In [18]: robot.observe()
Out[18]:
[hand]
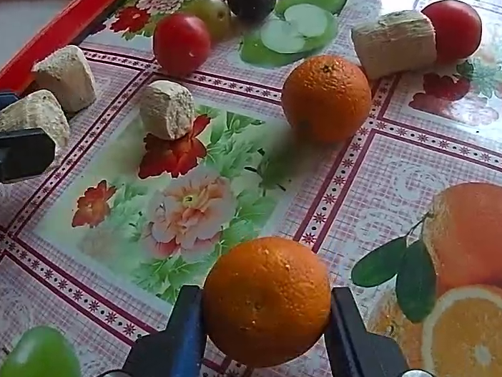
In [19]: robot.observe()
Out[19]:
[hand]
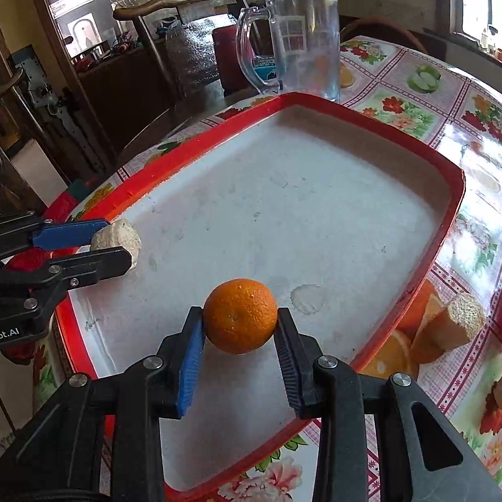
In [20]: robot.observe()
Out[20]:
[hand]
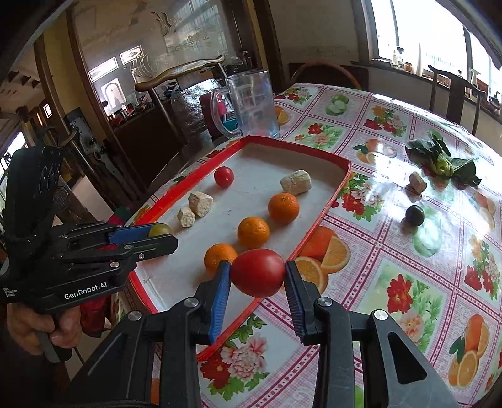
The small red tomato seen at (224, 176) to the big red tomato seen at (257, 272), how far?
Just about 20.2 cm.
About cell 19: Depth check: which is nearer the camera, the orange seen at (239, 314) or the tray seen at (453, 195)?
That would be the orange.
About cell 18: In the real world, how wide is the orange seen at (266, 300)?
Something like 3.2 cm.
